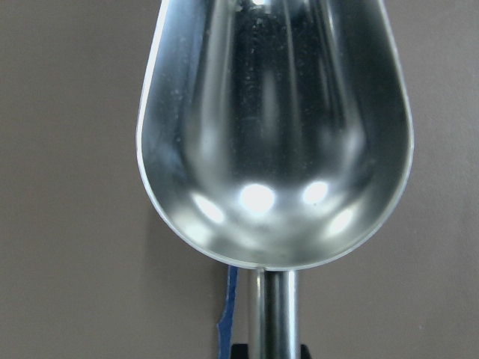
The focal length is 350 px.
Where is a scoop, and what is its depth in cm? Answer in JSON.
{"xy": [221, 155], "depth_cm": 13.7}
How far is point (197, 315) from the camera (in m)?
0.23
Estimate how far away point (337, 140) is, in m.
0.14
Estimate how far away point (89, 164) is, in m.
0.23
